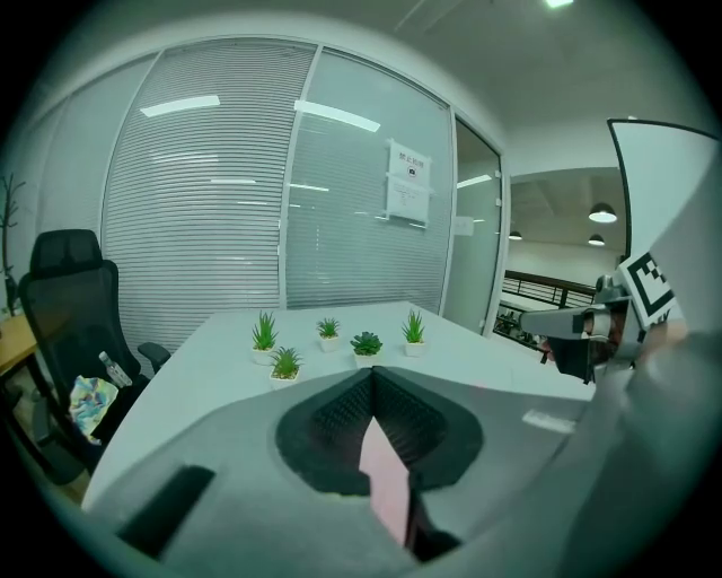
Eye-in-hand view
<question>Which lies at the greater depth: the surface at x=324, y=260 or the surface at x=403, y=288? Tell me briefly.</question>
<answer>It would be the surface at x=403, y=288.</answer>
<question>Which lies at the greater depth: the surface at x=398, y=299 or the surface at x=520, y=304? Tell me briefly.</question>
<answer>It would be the surface at x=520, y=304.</answer>
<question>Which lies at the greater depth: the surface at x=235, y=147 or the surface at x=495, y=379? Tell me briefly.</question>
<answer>It would be the surface at x=235, y=147.</answer>
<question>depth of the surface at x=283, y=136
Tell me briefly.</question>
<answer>0.607 m.</answer>
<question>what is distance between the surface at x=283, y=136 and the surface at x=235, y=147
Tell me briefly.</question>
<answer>Around 0.233 m.</answer>
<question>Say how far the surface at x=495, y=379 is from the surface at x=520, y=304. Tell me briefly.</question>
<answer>About 2.037 m apart.</answer>
